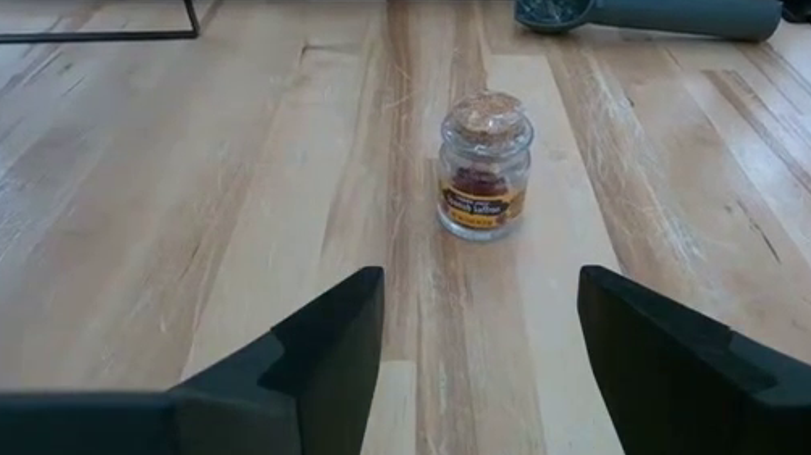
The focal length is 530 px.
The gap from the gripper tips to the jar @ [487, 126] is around 11.7 centimeters.
